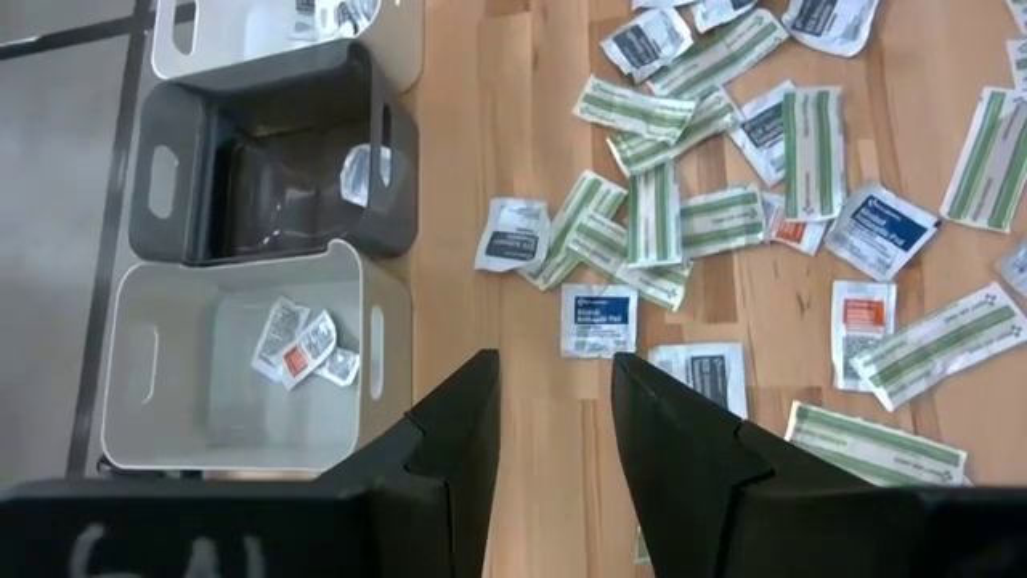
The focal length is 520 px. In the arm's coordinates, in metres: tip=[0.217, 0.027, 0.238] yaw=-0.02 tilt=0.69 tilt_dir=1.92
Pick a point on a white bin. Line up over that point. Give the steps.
White bin: at (241, 370)
Going straight down, the gripper lands at: (640, 424)
Error right in the image ≈ -0.305 m
Error up in the image ≈ 0.044 m
Image right, in the arm's axes = (cos(yaw), sin(yaw)) = (cos(-0.02), sin(-0.02)) = (1.000, -0.020)
Image up, in the arm's axes = (-sin(yaw), cos(yaw)) = (0.020, 1.000)
Move = error right × image right + error up × image up = -0.305 × (1.000, -0.020) + 0.044 × (0.020, 1.000) = (-0.304, 0.050) m
New position = tip + move = (0.217, 0.027) + (-0.304, 0.050) = (-0.087, 0.077) m
Distance to move = √((-0.304)² + 0.050²) = 0.308 m
Already lined up (within 0.02 m)? 0.308 ≥ 0.02, so no
